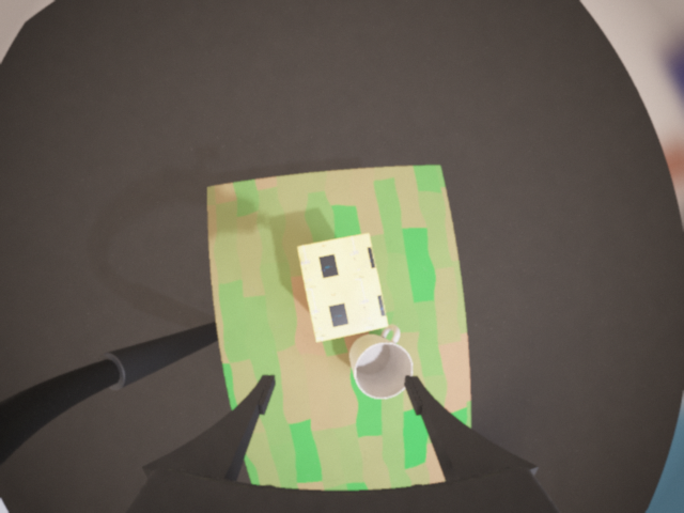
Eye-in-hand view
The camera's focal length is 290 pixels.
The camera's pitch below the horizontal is 82°.
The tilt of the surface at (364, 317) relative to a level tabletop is 0°.
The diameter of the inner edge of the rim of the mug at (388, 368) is 9.2 centimeters.
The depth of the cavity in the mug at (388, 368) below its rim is 12.4 centimeters.
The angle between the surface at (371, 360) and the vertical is 90°.
